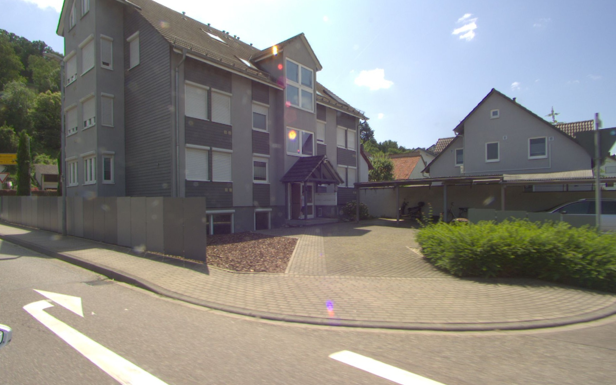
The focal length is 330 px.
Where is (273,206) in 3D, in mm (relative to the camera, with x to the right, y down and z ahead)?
(-1915, 745, 18279)

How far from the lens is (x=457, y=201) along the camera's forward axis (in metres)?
20.8

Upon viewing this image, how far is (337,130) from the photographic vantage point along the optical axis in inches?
915

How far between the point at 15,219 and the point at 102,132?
24.5ft

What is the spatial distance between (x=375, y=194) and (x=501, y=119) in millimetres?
10309

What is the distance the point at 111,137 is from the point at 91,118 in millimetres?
1546

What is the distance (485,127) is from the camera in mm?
24585

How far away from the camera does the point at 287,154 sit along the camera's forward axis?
1822 cm

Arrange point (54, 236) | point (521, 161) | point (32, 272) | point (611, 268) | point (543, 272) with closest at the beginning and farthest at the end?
point (611, 268) → point (543, 272) → point (32, 272) → point (54, 236) → point (521, 161)

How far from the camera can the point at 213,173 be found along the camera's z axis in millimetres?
15202

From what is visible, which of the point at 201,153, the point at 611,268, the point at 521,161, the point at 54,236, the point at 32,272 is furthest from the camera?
the point at 521,161

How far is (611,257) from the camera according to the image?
602 centimetres

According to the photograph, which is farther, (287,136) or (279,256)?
(287,136)

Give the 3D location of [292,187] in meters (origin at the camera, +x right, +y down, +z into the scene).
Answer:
(-1.02, -0.34, 21.33)

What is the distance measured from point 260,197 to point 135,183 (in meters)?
6.00

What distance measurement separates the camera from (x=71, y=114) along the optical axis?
59.9 feet

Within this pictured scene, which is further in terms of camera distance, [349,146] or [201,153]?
[349,146]

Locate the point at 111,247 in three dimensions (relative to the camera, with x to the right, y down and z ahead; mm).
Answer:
(-5787, 1553, 9741)

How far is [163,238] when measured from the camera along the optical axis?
8.51 m

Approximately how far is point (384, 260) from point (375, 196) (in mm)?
16319

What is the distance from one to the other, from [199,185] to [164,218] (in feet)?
20.5

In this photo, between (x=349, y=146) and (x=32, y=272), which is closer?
(x=32, y=272)

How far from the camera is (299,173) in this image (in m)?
17.6
